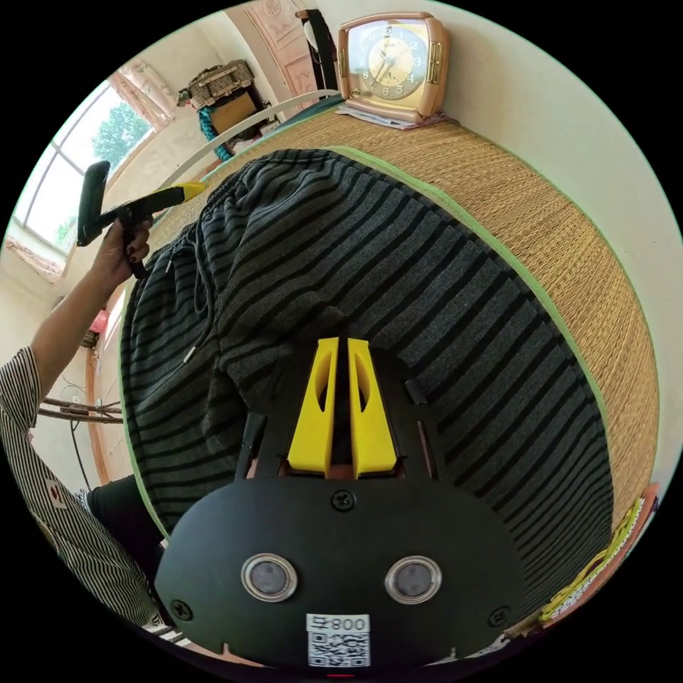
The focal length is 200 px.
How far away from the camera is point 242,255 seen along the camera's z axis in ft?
0.58

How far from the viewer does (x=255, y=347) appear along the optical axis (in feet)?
0.50

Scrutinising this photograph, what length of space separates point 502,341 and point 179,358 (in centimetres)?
34.2

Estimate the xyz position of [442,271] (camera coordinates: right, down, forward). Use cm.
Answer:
(8.2, -6.2, 14.7)

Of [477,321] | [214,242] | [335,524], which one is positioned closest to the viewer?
[335,524]

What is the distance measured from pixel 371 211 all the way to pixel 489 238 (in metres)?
0.13

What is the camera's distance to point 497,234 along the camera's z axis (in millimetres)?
157

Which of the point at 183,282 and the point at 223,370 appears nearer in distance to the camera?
the point at 223,370

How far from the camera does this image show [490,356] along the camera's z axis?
0.411ft

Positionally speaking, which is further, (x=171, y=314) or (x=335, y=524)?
(x=171, y=314)

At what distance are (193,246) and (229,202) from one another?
88 mm

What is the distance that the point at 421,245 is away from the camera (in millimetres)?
156

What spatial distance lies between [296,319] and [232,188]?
0.920 ft

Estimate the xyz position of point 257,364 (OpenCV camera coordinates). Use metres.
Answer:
(-0.066, 0.014, 0.143)

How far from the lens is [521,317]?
0.12 m

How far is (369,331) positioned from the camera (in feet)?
0.51

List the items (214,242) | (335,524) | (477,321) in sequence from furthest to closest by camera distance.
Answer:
(214,242)
(477,321)
(335,524)

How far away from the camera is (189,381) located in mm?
169

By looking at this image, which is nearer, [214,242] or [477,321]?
[477,321]

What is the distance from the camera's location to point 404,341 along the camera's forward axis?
14.7cm

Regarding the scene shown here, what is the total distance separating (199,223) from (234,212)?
8.2 centimetres

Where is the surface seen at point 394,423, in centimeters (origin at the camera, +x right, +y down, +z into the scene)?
(1.9, 3.0, 7.2)

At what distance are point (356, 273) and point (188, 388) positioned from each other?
0.21 m
